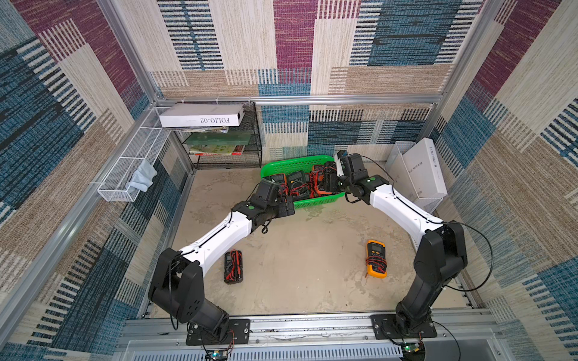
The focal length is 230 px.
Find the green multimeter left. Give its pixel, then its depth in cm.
(298, 190), 99.9 cm
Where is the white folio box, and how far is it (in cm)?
(191, 115), 80.2 cm
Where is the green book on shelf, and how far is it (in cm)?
(209, 137), 101.0 cm
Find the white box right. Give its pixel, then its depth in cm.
(422, 163), 95.2 cm
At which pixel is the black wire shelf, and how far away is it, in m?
(239, 146), 1.066 m
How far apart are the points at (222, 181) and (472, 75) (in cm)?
113.1
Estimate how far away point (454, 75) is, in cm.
88.0
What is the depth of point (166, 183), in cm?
104.5
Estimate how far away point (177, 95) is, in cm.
94.4
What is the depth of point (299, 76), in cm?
89.7
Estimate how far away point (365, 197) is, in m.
0.647
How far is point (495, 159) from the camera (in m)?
0.739
